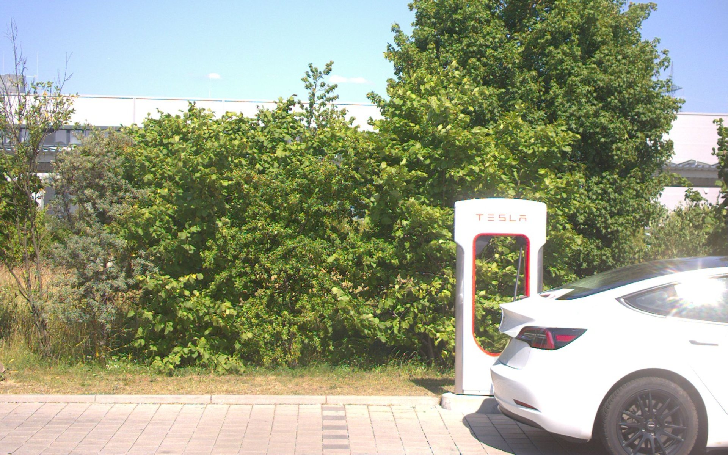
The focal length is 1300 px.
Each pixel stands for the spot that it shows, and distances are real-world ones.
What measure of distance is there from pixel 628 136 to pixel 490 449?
7104 millimetres

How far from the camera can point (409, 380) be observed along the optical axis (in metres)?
13.1

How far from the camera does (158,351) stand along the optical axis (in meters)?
13.3

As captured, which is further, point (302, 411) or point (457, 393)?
point (457, 393)

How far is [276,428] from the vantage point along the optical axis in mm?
10325

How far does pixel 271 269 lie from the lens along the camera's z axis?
45.1 feet

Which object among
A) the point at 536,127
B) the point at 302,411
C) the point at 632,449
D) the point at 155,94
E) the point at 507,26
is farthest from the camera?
the point at 155,94

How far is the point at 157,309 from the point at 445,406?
12.8ft

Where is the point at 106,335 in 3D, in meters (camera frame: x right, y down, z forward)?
(-3.05, 1.34, 15.52)

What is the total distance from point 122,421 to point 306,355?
306cm

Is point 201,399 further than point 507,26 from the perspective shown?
No

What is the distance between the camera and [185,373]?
43.0ft

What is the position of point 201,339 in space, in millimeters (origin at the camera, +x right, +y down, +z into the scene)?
(-1668, 1207, 13577)

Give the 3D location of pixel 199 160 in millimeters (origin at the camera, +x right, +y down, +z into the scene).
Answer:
(-1579, -599, 12653)

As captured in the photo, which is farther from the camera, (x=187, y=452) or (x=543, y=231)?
(x=543, y=231)

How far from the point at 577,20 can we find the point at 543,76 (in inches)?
34.9

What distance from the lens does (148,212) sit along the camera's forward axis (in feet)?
42.5

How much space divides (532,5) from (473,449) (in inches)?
328

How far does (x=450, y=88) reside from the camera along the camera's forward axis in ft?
46.5

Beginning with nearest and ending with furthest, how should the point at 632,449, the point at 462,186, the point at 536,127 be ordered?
the point at 632,449 → the point at 462,186 → the point at 536,127

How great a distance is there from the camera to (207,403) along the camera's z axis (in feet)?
37.0

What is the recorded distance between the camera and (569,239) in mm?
13560

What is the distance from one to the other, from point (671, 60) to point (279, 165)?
605 cm
